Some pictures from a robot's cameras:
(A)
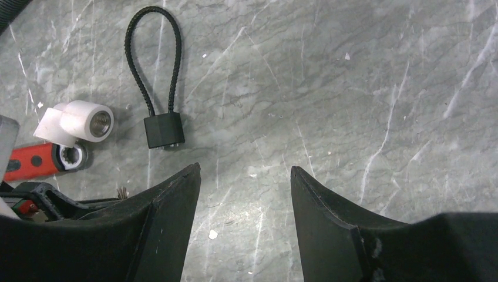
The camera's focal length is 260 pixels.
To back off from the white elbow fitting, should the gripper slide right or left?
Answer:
right
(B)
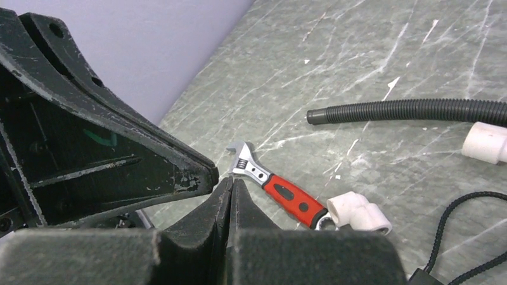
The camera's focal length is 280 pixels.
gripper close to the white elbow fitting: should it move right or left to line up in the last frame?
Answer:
right
